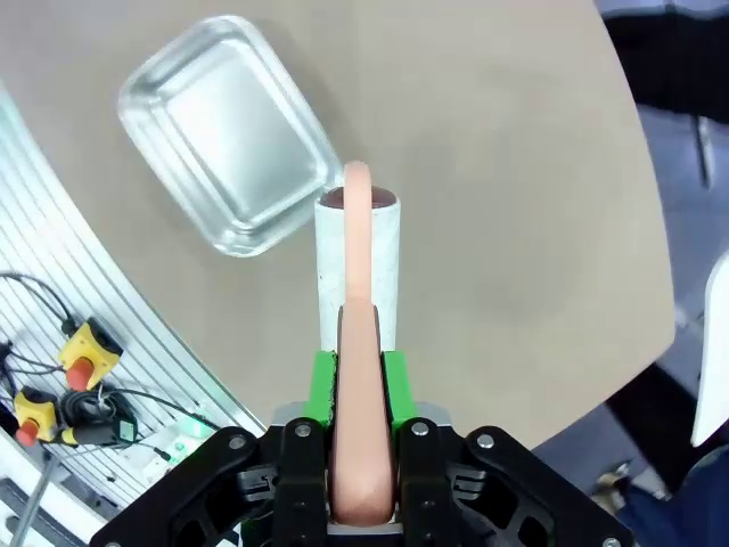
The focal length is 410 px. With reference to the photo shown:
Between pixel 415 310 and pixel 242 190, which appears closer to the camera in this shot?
pixel 242 190

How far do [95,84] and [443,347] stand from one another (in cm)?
47.8

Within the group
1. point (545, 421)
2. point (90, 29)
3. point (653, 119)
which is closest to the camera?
point (90, 29)

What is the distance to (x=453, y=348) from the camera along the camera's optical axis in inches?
18.99

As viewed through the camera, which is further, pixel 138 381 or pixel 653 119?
pixel 653 119

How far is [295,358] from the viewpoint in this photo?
45.2cm

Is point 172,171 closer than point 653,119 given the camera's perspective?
Yes

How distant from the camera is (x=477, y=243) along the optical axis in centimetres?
43.5

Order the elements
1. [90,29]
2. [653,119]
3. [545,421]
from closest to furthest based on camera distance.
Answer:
[90,29] < [545,421] < [653,119]

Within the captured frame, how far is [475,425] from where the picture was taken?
542 millimetres

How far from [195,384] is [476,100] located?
0.573m

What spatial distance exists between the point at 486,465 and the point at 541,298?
0.427 m

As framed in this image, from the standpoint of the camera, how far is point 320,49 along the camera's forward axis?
0.336m

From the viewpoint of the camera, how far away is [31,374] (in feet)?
1.820

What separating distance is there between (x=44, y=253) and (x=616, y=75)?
0.816 meters

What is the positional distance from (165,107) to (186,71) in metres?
0.039

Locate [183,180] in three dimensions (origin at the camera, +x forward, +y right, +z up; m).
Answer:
(0.334, -0.162, 0.088)

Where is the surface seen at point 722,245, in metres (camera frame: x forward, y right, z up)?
(1.578, 1.878, 0.182)

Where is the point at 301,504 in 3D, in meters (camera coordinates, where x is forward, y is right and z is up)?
(0.080, -0.014, -0.049)

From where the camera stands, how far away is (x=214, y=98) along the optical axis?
1.101 ft

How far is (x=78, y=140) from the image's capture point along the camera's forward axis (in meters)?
0.323

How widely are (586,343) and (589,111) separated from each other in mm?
315

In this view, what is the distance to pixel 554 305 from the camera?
485 mm
